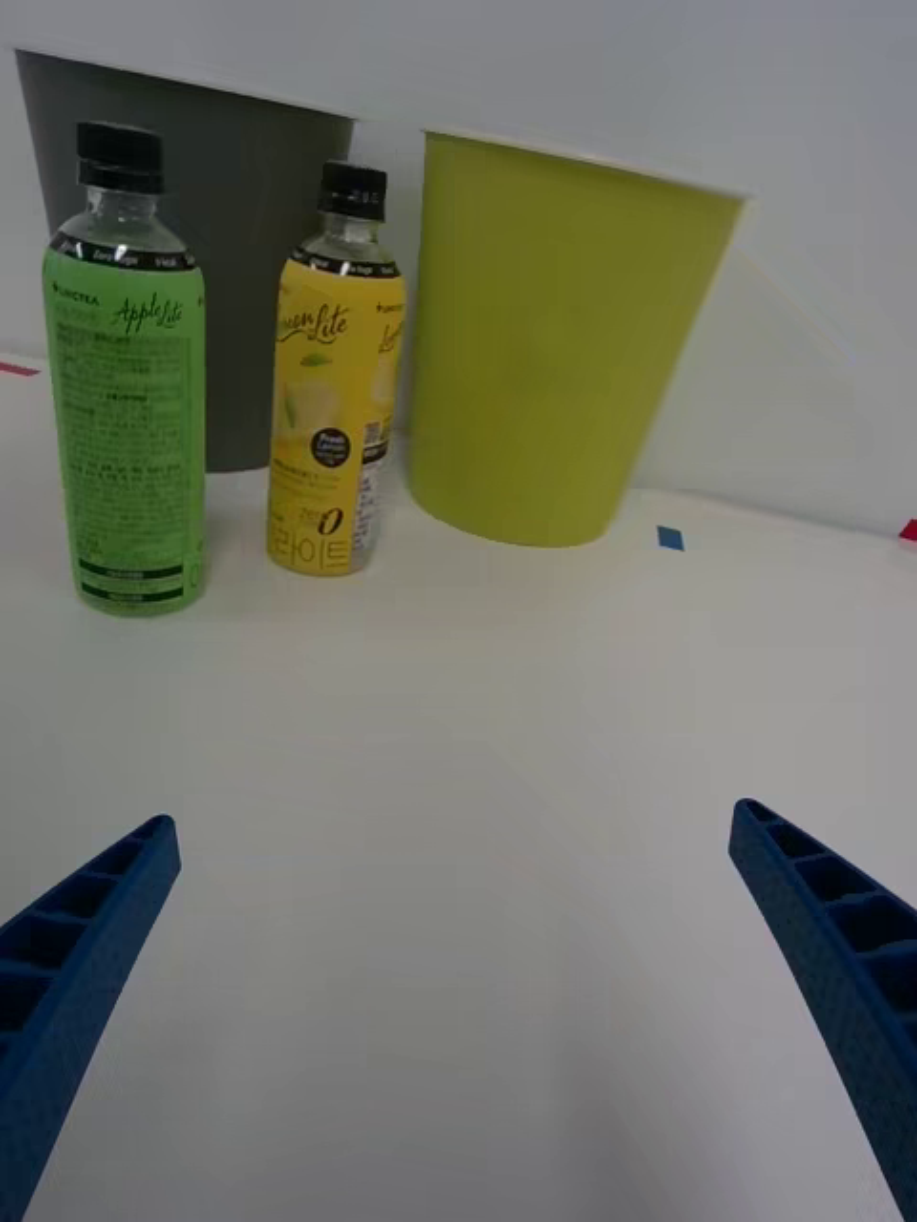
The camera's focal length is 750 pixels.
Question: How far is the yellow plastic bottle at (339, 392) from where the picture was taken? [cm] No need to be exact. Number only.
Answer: 37

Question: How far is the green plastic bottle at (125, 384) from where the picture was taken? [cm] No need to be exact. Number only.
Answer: 31

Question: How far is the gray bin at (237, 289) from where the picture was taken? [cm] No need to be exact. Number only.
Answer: 46

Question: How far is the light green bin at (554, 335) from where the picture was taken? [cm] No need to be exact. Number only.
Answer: 43

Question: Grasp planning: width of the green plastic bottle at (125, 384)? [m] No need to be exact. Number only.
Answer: 0.06

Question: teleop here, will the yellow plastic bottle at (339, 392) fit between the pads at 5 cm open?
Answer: no

